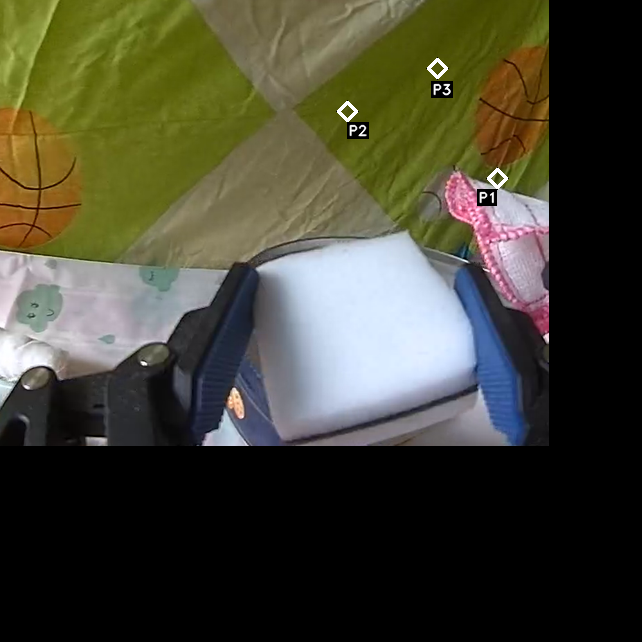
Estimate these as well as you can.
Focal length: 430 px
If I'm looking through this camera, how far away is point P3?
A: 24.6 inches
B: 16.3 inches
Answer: B
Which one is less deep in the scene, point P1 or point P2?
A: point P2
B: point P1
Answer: A
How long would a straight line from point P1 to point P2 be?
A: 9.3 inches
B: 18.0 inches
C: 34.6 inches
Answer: A
